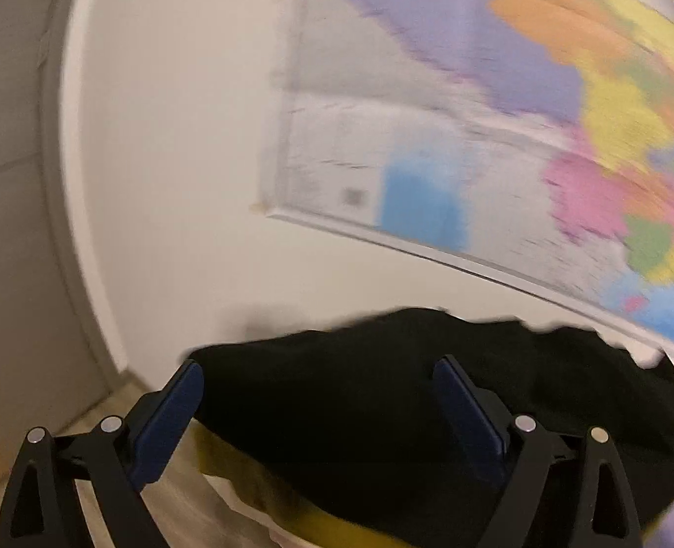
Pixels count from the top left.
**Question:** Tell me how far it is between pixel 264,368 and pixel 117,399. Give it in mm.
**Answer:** 1311 mm

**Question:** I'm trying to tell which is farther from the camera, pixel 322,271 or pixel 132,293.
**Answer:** pixel 132,293

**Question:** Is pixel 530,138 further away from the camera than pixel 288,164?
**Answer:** no

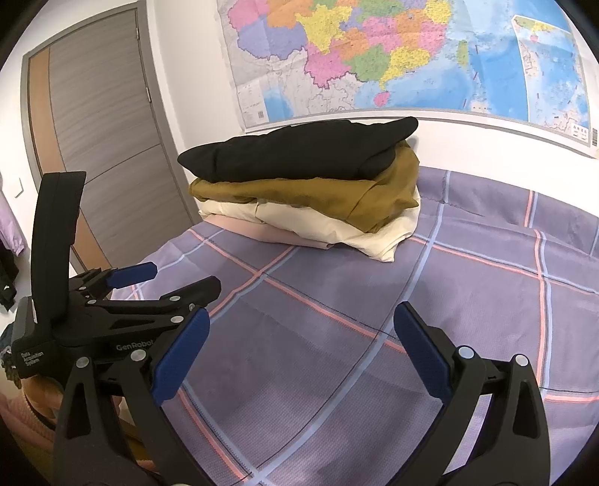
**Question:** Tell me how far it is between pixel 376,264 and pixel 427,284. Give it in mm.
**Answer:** 65 mm

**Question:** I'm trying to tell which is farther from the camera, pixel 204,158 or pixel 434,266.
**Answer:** pixel 204,158

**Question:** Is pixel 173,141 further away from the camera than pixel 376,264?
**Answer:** yes

